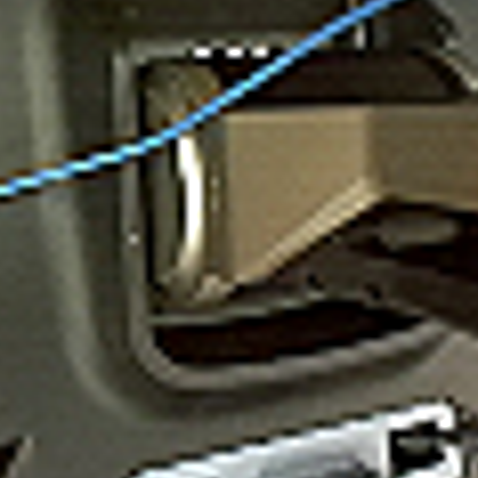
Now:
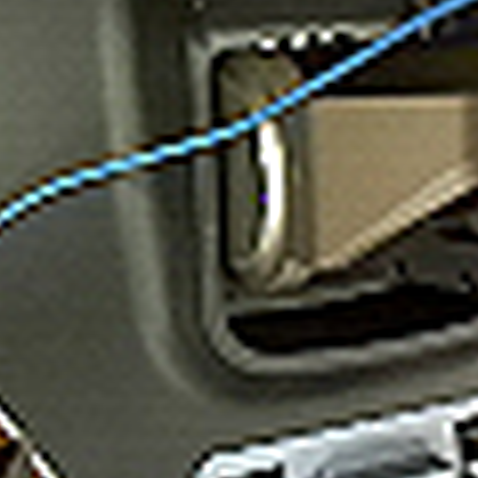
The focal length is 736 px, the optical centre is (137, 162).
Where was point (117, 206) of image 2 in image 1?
[37, 221]
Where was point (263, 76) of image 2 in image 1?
[182, 85]
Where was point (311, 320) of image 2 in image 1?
[236, 335]
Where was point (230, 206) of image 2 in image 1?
[156, 220]
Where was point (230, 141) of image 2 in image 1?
[152, 154]
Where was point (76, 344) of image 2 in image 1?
out of view
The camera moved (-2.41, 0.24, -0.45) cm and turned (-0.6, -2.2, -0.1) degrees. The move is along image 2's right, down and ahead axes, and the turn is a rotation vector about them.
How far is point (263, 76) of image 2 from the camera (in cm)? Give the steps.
In image 1: (182, 85)
Lens distortion: small
Without the rotation = (182, 85) rotated by (0.6, 2.2, 0.1) degrees = (211, 77)
Shift in x = 211 − 263 = -52 px
Pixels from centre = 211 − 137 = 74 px
Depth = (focal length × move right − pixels from centre × move ahead) / shift = (736 × (-2.41) − 74 × (-0.45)) / (-52) = (-1773.76 − (-33.3)) / (-52) = -1740.46 / (-52) = 33.5 cm
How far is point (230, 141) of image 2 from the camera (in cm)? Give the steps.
In image 1: (152, 154)
Lens distortion: small
Without the rotation = (152, 154) rotated by (0.6, 2.2, 0.1) degrees = (180, 146)
Shift in x = 180 − 230 = -50 px
Pixels from centre = 180 − 137 = 43 px
Depth = (focal length × move right − pixels from centre × move ahead) / shift = (736 × (-2.41) − 43 × (-0.45)) / (-50) = (-1773.76 − (-19.35)) / (-50) = -1754.41 / (-50) = 35.1 cm
